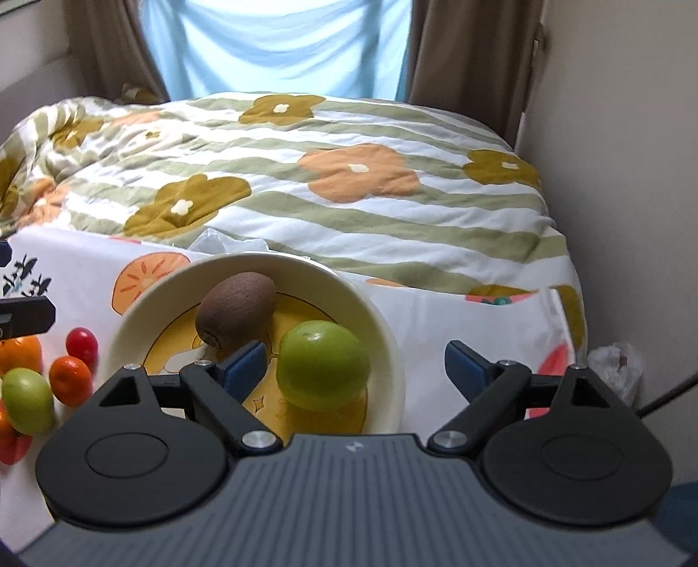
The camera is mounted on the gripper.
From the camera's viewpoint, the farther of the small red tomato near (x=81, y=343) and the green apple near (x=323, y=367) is the small red tomato.
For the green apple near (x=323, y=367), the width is 5 cm.
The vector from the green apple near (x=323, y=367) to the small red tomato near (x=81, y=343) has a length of 20 cm.
